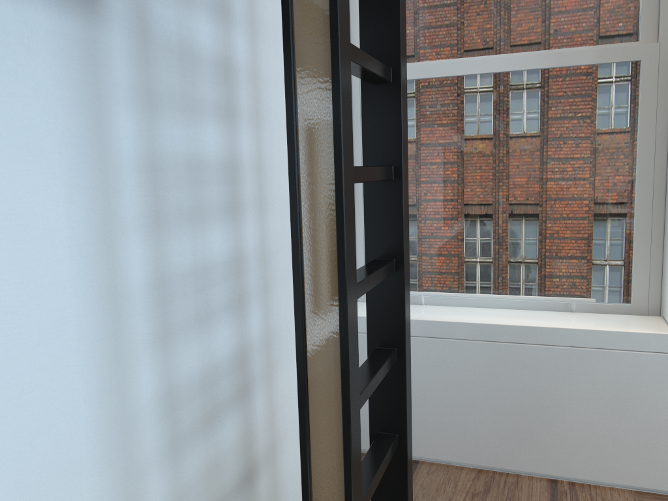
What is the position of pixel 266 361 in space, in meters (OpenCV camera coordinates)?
(-0.24, 0.39, 2.04)

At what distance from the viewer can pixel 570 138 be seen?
2.61 meters

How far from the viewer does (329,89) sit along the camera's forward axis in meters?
1.14

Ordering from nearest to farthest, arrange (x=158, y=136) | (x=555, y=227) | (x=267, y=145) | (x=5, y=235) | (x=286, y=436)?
1. (x=5, y=235)
2. (x=158, y=136)
3. (x=267, y=145)
4. (x=286, y=436)
5. (x=555, y=227)

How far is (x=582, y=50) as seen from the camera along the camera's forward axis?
2.53 meters

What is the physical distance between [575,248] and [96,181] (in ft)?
7.07

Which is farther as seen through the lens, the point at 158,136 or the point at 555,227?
the point at 555,227

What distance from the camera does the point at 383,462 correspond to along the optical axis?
1.60 meters

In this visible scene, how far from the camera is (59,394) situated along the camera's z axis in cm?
116

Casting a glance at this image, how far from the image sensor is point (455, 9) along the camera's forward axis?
273 centimetres

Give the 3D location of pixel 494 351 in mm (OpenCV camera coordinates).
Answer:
(700, 439, 2518)

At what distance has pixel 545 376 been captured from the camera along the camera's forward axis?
8.07ft

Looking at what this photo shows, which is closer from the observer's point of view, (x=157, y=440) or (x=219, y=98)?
(x=157, y=440)

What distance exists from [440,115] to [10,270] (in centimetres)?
216

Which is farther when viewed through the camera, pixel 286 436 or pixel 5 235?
pixel 286 436

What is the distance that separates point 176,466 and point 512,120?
2054 mm

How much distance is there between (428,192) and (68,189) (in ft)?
6.43

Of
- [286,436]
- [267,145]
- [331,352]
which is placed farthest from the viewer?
[286,436]

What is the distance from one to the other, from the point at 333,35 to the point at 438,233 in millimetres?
1856

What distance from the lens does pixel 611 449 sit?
241 cm

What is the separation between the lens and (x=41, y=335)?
3.66ft

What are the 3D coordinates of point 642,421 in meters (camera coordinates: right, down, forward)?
(1.26, 0.70, 2.36)

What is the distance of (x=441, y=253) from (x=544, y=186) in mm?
570
